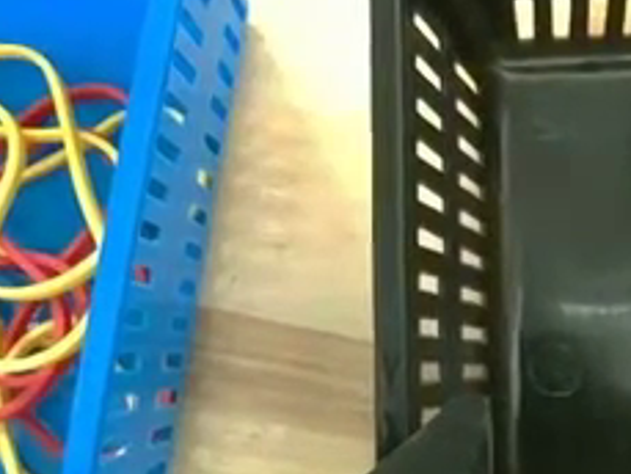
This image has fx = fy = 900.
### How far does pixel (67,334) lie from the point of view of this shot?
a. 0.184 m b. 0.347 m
a. 0.184 m

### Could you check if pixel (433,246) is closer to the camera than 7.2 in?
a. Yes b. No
a. Yes

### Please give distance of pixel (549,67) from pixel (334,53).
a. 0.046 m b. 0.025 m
a. 0.046 m

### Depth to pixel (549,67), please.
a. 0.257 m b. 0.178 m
b. 0.178 m

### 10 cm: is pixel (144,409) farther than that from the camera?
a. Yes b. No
a. Yes

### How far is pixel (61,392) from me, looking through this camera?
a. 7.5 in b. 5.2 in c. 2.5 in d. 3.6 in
a. 7.5 in

